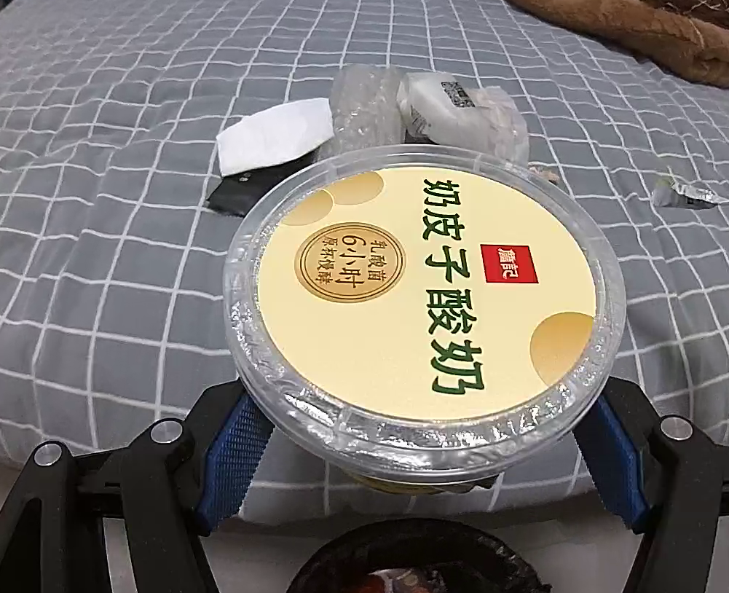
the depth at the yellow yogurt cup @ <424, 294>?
About 8.5 cm
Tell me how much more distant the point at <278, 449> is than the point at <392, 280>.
About 14.5 cm
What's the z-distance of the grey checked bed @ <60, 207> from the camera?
About 29.7 cm
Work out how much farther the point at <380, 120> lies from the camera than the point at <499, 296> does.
About 24.4 cm
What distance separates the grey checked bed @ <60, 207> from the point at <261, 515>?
About 27.3 cm
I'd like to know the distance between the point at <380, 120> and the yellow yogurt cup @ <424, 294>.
About 27.8 cm
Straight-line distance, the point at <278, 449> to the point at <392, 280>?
About 17.7 cm
